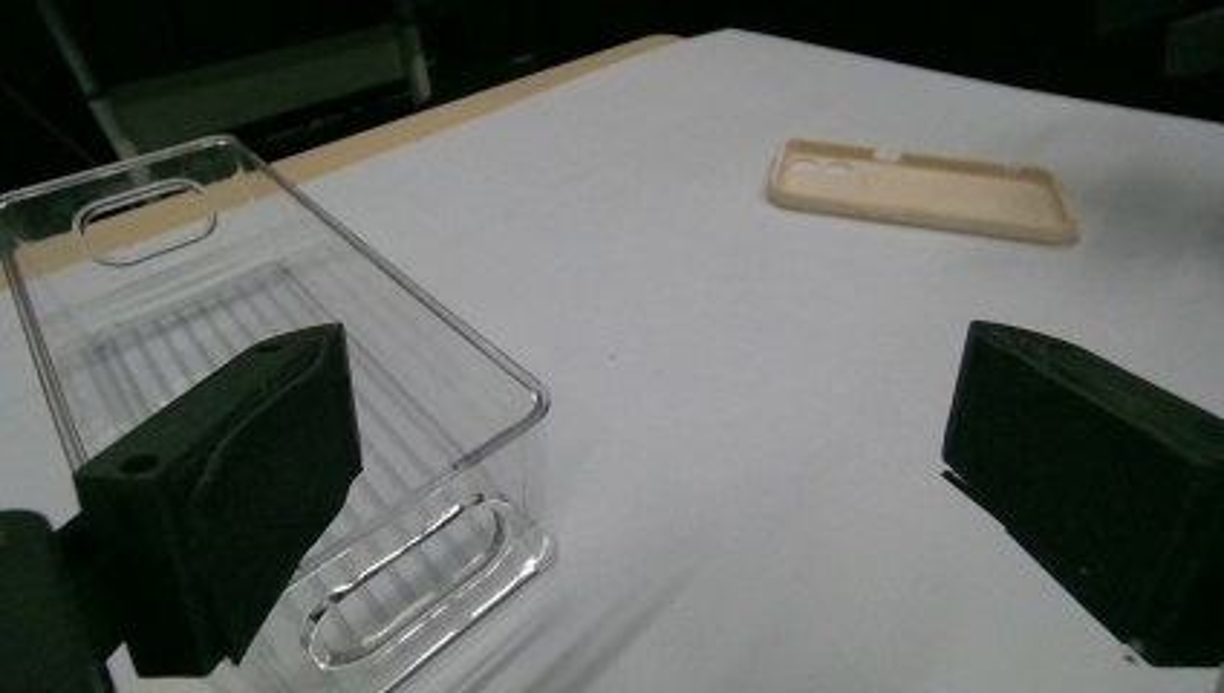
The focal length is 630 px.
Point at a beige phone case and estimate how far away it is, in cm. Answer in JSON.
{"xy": [988, 197], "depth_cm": 38.7}
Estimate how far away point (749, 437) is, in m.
0.249
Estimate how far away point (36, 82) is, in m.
1.368
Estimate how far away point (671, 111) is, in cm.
50.2
